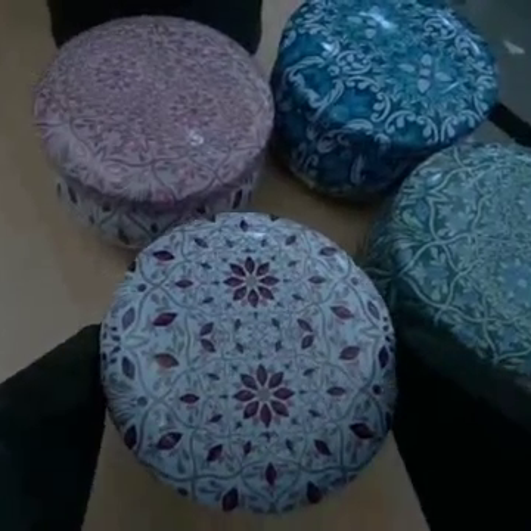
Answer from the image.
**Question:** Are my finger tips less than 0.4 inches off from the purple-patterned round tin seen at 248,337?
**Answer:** no

